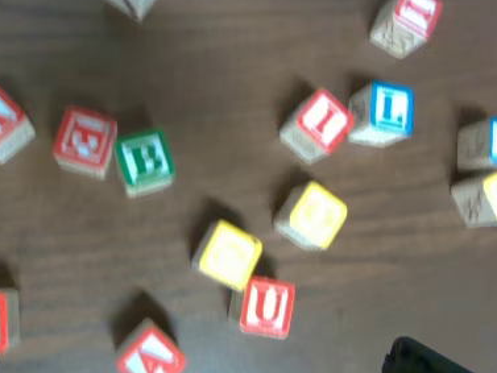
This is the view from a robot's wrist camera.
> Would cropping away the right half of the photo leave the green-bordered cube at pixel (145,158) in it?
Yes.
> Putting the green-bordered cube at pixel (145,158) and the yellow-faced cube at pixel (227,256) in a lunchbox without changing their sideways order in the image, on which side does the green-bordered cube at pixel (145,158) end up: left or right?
Left.
